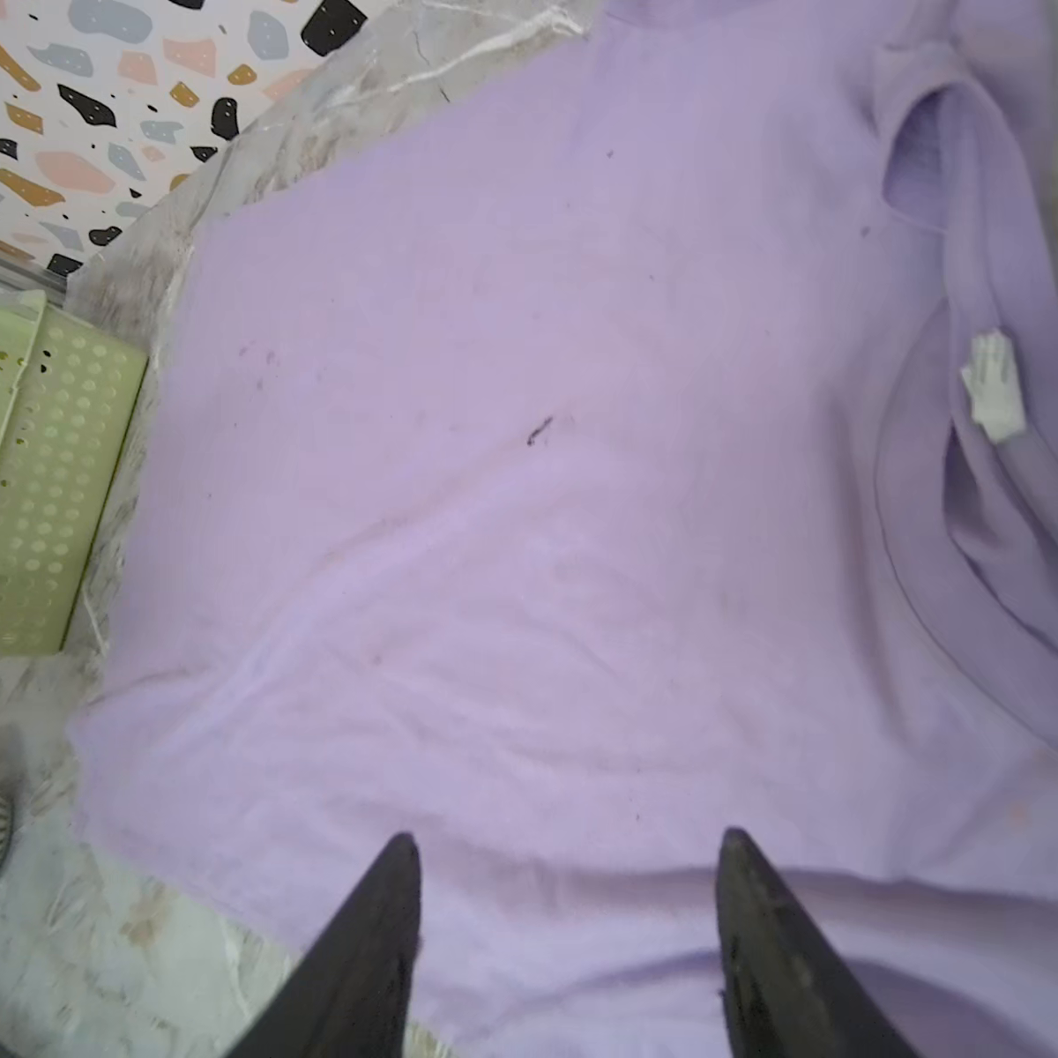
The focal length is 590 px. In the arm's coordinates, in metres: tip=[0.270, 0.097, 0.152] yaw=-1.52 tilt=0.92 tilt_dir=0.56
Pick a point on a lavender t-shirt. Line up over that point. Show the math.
Lavender t-shirt: pixel (601, 563)
Going straight down, the gripper lands at: (774, 783)
Error right in the picture: about -0.063 m
Error up in the picture: about 0.079 m
Picture right, in the arm's axes = (cos(yaw), sin(yaw)) = (cos(-1.52), sin(-1.52)) = (0.051, -0.999)
Picture up, in the arm's axes = (-sin(yaw), cos(yaw)) = (0.999, 0.051)
Move = error right * picture right + error up * picture up = -0.063 * (0.051, -0.999) + 0.079 * (0.999, 0.051) = (0.076, 0.067) m
New position = tip + move = (0.270, 0.097) + (0.076, 0.067) = (0.346, 0.164) m
Distance to move = sqrt(0.076^2 + 0.067^2) = 0.101 m
Lined up already (within 0.02 m)? 0.101 >= 0.02, so no
